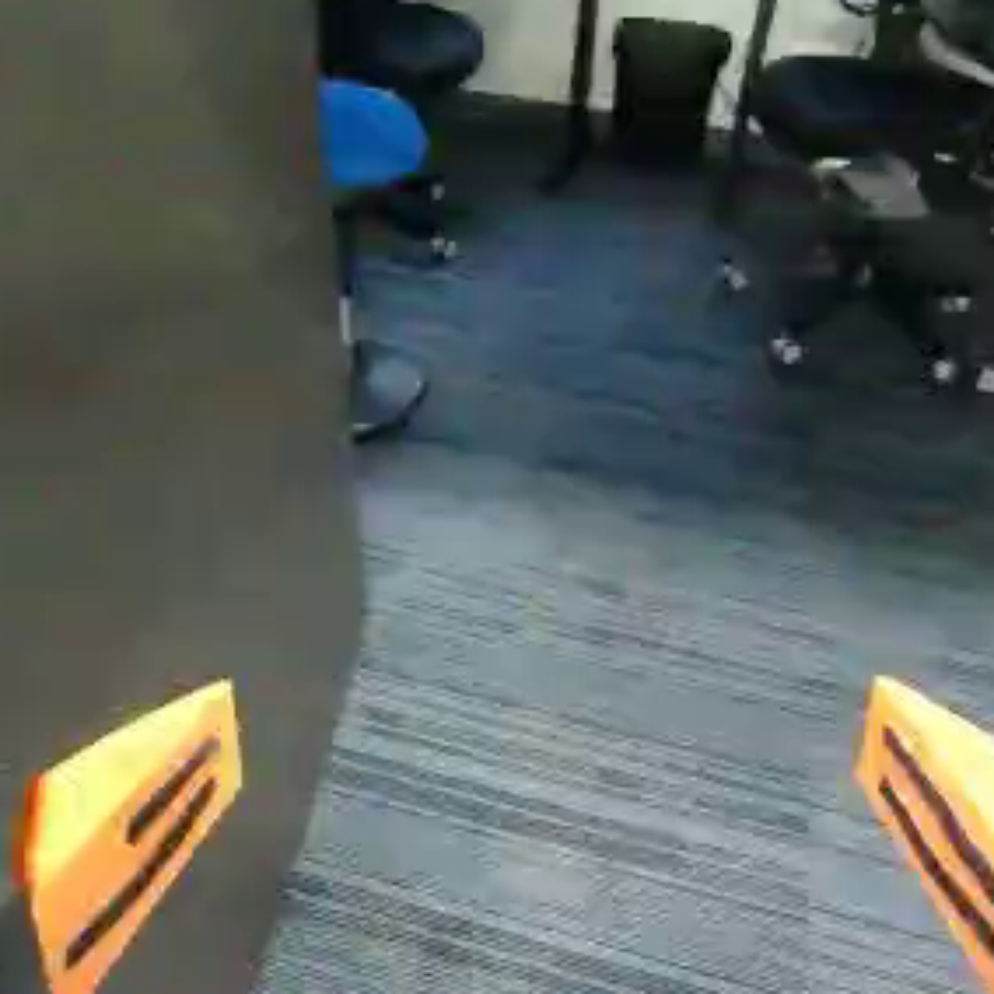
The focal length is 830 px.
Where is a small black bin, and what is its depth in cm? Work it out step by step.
Position in the image: (666, 61)
Edge pixels: (617, 92), (712, 92)
Size in the image = 712 - 617 = 95 px
Actual size ≈ 30.3 cm
Depth = focal length × actual size / size in the image = 830 × 30.3 / 95 = 264.7 cm
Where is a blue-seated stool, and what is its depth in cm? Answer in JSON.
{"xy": [372, 131], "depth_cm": 128.6}
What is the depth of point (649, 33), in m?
2.601
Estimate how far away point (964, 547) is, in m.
1.505
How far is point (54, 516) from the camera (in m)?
0.432
